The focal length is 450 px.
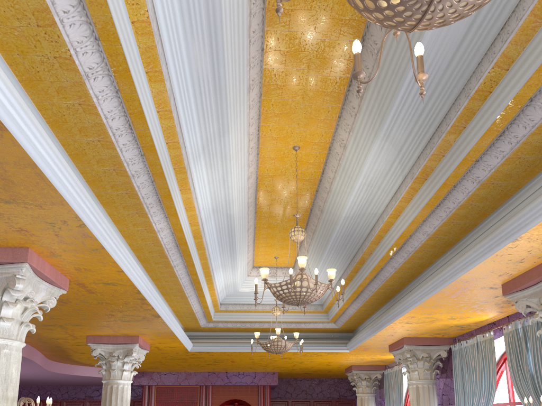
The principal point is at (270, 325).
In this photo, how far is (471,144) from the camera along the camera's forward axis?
3995 millimetres

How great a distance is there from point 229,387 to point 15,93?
1399cm

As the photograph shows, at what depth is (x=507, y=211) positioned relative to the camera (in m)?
4.86

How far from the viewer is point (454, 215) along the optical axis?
5129 mm

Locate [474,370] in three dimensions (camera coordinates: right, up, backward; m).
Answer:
(3.79, -0.85, -8.45)

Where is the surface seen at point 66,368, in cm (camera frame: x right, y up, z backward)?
(-609, -130, -1349)

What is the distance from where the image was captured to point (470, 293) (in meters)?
6.24

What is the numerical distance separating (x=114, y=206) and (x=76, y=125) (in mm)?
1379

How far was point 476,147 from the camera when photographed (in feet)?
13.2

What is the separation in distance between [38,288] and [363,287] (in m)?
5.29

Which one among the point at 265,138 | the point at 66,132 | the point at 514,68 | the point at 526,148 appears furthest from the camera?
the point at 265,138

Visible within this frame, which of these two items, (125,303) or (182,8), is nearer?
(182,8)

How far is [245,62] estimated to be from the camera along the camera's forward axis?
13.4ft

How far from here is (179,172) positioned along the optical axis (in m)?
4.77

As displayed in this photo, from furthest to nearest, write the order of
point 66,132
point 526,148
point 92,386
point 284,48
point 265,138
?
point 92,386, point 265,138, point 284,48, point 526,148, point 66,132

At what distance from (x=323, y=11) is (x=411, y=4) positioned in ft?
9.27

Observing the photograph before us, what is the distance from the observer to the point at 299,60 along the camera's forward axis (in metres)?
4.38

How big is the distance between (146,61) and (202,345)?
327 inches

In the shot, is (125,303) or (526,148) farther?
(125,303)

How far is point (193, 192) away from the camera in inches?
210

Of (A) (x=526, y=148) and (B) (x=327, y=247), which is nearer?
(A) (x=526, y=148)

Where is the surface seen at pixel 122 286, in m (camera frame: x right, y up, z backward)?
(-1.92, 0.49, -5.85)
